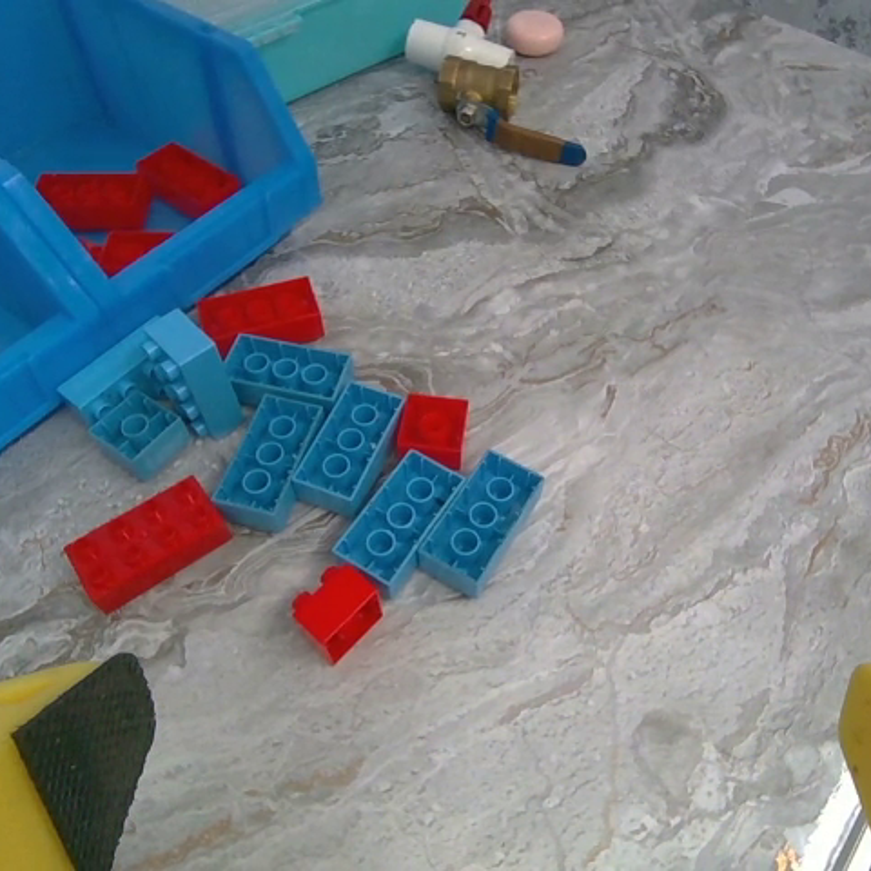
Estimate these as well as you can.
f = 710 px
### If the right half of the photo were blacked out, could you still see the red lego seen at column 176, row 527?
yes

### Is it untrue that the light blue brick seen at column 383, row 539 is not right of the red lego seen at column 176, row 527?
yes

